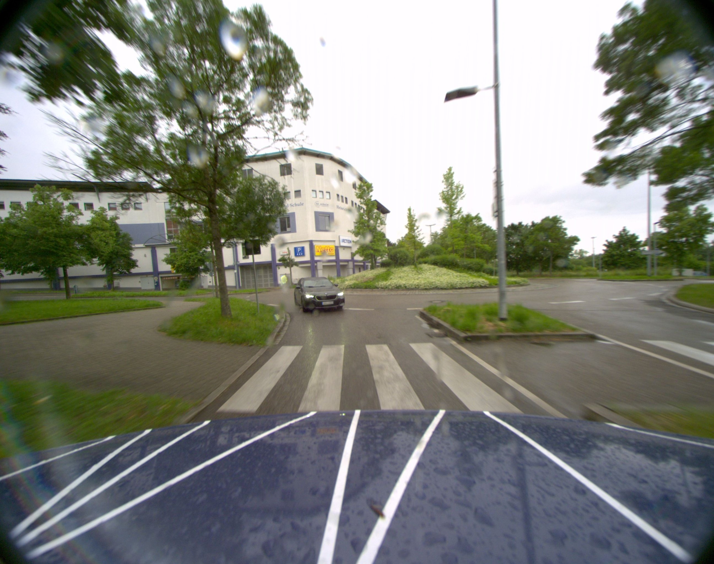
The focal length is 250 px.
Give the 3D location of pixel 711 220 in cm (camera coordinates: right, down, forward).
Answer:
(3706, -672, 2632)

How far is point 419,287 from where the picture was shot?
1744cm

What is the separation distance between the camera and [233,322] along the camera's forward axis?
8.01 metres

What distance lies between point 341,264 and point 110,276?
3629 centimetres

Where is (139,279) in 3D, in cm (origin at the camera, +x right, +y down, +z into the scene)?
(-3871, -99, 4441)

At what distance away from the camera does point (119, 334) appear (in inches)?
295

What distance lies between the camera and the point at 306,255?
144ft

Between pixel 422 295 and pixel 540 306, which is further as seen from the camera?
pixel 422 295

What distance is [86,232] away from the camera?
21.9 m

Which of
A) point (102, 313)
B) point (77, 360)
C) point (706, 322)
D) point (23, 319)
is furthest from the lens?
point (102, 313)

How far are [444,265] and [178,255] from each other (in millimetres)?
39064

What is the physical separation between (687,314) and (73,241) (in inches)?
1470

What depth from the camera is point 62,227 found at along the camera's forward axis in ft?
69.4

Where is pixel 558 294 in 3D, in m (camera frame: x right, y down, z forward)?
(10.52, 0.50, 13.20)

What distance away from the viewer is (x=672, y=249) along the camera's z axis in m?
29.4

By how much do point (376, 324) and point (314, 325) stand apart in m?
2.31

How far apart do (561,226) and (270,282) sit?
48.7 metres

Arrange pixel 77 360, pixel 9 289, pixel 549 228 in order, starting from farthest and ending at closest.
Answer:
1. pixel 9 289
2. pixel 549 228
3. pixel 77 360

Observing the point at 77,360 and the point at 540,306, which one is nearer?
the point at 77,360

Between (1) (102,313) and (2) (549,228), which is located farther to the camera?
(2) (549,228)

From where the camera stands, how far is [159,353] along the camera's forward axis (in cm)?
579

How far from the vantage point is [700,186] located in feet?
50.2

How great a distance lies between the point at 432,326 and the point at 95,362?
8051 millimetres
